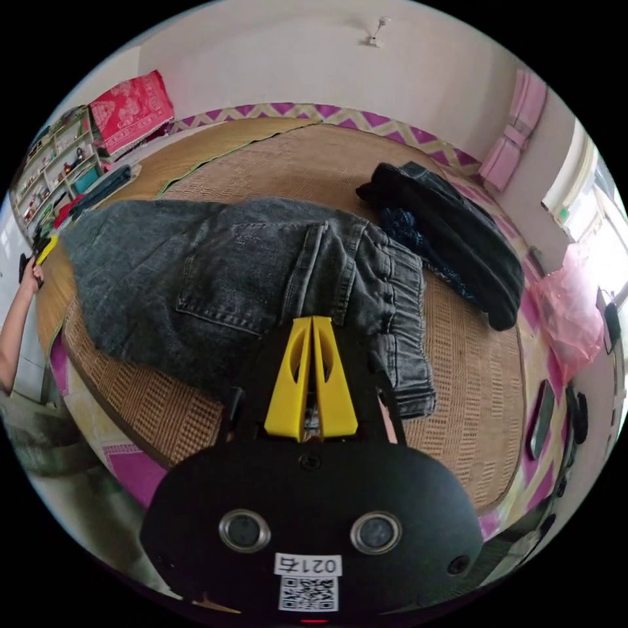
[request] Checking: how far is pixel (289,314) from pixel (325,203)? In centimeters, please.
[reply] It comes to 31.8 cm.
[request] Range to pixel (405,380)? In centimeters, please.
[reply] Depth: 19.9 cm.
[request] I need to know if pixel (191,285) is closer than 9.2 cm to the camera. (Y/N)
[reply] N
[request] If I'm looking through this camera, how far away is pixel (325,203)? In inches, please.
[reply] Estimated at 15.1 in.
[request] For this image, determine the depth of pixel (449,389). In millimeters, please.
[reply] Looks like 235 mm.
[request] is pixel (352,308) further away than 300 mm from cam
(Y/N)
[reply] N
